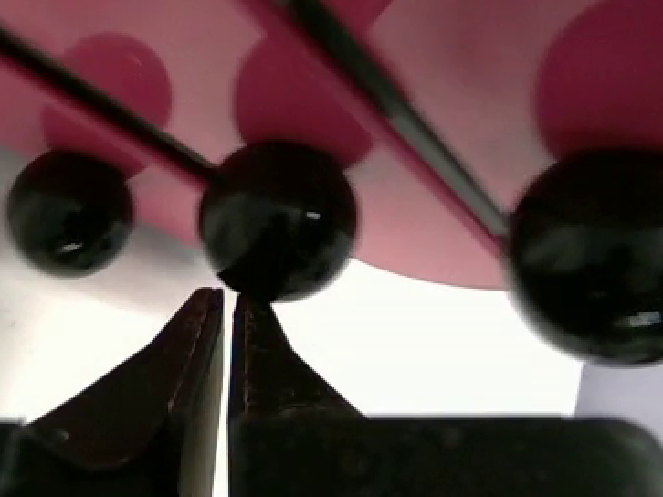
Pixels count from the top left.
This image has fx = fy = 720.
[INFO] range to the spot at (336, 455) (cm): 3.3
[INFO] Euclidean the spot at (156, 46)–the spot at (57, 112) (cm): 4.2
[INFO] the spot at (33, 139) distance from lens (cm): 15.3
